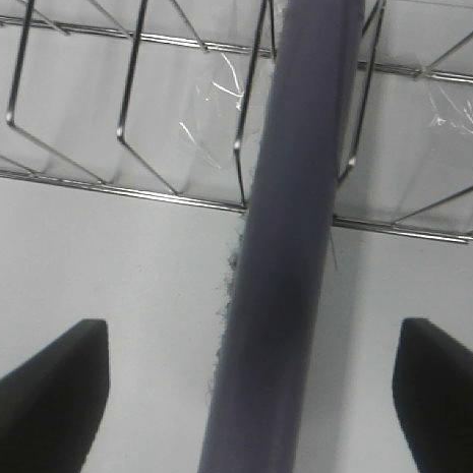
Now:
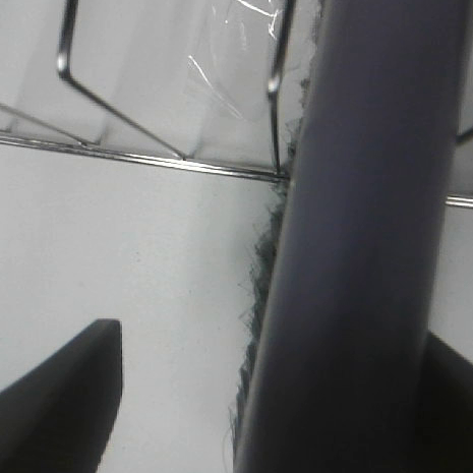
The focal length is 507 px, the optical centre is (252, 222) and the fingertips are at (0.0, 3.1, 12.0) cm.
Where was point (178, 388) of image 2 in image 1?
[169, 369]
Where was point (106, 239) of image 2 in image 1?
[116, 255]
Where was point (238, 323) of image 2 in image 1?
[215, 318]
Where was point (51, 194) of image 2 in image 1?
[75, 221]
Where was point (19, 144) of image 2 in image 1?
[53, 183]
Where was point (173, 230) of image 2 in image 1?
[167, 248]
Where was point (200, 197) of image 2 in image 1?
[188, 224]
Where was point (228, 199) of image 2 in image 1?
[207, 225]
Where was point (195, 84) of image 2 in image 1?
[184, 142]
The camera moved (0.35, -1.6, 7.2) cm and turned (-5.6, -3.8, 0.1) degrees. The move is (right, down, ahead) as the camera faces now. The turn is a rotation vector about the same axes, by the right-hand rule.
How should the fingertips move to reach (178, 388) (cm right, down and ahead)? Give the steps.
Same point in image 1: (169, 369)
Lens distortion: small
Corrected for the turn = (169, 369) rotated by (5.6, 3.8, -0.1) degrees = (205, 316)
Parallax in y = 316 - 388 = -72 px
Pixels from centre = 316 - 222 = 94 px
Depth = (focal length * move down - pixels from centre * move ahead) / parallax = (507 * (-1.6) - 94 * 7.2) / (-72) = (-811.2 - 676.8) / (-72) = -1488 / (-72) = 20.7 cm
Right of the camera = (x - centre x) * depth / focal length = (178 - 252) * 20.7 / 507 = -3.0 cm
Down from the camera = (y - centre y) * depth / focal length = (388 - 222) * 20.7 / 507 = 6.8 cm
From the fingertips = (right, down, depth) - fingertips = (-3.0, 6.8, 20.7) - (0.0, 3.1, 12.0) = (-3.0, 3.7, 8.7) cm
Between the fingers? no
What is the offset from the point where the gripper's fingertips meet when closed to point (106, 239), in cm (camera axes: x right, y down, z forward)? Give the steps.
Same point in image 1: (116, 255)
Lens distortion: small
Corrected for the turn = (116, 255) rotated by (5.6, 3.8, -0.1) degrees = (152, 205)
Parallax in x = 152 - 106 = 46 px
Pixels from centre = 152 - 252 = -100 px
Depth = (focal length * move right - pixels from centre * move ahead) / parallax = (507 * 0.35 - (-100) * 7.2) / 46 = (177.45 - (-720)) / 46 = 897.45 / 46 = 19.5 cm
Right of the camera = (x - centre x) * depth / focal length = (106 - 252) * 19.5 / 507 = -5.6 cm
Down from the camera = (y - centre y) * depth / focal length = (239 - 222) * 19.5 / 507 = 0.7 cm
From the fingertips = (right, down, depth) - fingertips = (-5.6, 0.7, 19.5) - (0.0, 3.1, 12.0) = (-5.6, -2.4, 7.5) cm
Between the fingers? no
